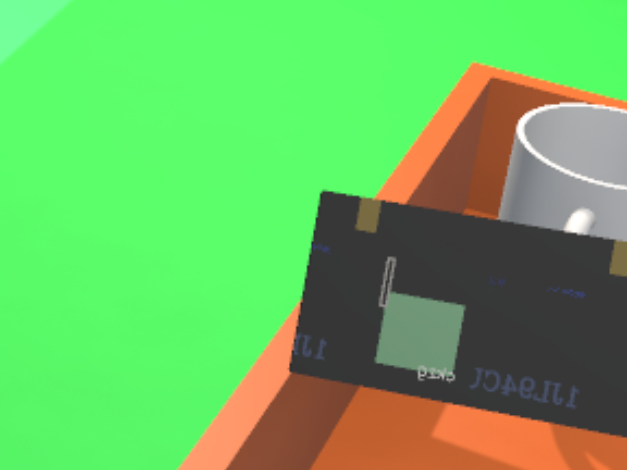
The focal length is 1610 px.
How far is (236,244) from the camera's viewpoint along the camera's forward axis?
0.759 metres

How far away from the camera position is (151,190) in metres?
0.796

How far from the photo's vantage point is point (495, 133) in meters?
0.794

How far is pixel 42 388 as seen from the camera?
0.639 m

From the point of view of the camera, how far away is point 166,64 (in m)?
0.931

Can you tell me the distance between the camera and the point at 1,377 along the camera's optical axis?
642 mm

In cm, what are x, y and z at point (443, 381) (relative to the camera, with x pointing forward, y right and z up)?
(49.6, 4.0, -4.5)

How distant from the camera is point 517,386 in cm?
48.9

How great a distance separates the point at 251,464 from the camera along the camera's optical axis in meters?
0.514

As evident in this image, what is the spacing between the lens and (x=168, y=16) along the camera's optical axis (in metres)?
0.994
